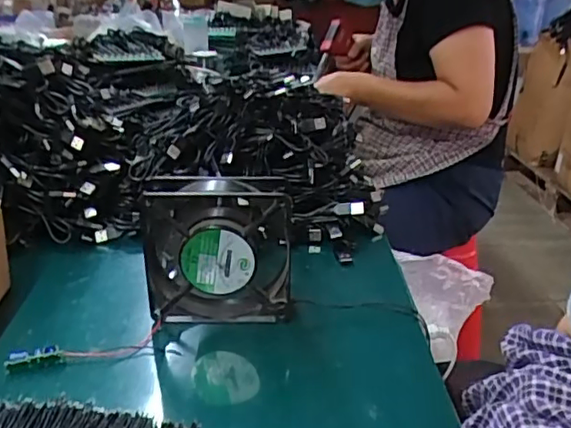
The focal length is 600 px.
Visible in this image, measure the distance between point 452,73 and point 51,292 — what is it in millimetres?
747

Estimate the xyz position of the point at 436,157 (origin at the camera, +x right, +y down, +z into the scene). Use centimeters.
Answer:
(28.8, -10.8, 113.2)

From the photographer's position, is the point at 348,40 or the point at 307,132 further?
the point at 348,40

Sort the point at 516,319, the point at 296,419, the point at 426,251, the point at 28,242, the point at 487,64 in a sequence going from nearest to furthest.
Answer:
the point at 296,419, the point at 28,242, the point at 487,64, the point at 426,251, the point at 516,319

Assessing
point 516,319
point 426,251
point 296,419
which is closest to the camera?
point 296,419

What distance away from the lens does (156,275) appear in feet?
1.65

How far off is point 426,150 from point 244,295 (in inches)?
27.95

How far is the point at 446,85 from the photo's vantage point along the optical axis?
3.357 feet

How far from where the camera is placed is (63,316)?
1.715 feet

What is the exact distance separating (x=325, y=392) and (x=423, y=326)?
0.12m

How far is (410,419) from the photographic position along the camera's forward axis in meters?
0.40

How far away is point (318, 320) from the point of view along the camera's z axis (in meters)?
0.51

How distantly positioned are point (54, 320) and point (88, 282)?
5.9 centimetres

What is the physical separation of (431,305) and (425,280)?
5.9 cm

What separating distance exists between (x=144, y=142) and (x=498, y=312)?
1321 mm

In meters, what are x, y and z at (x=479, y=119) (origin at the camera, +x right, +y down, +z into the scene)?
(0.349, -0.170, 1.072)

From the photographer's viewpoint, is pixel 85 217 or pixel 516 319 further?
pixel 516 319

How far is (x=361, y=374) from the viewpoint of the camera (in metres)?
0.45

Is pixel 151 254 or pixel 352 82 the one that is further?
pixel 352 82

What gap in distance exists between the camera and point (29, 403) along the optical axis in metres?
0.40

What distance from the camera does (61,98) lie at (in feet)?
2.09

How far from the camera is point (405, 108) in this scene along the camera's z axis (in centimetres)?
110.1

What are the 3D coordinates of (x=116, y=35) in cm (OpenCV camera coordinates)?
(-33.9, -35.7, 119.4)
